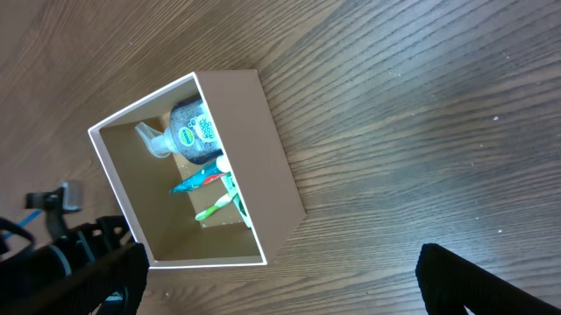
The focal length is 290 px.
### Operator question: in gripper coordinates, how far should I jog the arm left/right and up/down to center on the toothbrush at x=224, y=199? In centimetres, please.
left: 7.3 cm and down: 13.9 cm

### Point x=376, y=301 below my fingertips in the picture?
yes

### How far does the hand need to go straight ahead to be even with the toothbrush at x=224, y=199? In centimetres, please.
approx. 24.9 cm

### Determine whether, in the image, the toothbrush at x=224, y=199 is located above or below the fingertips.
above

